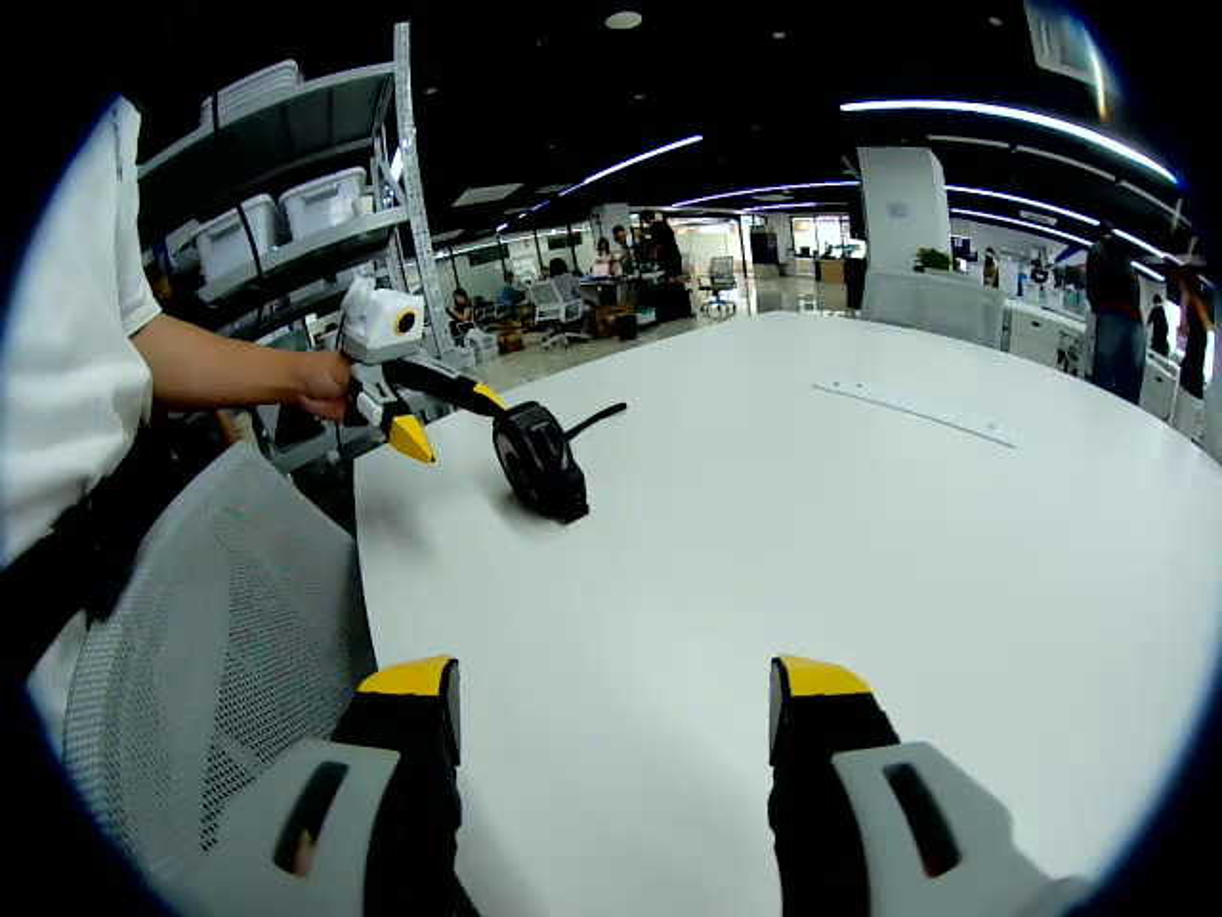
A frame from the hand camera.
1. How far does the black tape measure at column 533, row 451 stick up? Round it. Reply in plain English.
It's 8 cm tall.
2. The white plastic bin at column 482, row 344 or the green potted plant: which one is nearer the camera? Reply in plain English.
The closer one is the green potted plant.
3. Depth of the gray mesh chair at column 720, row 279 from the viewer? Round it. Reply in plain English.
I'd estimate 530 cm.
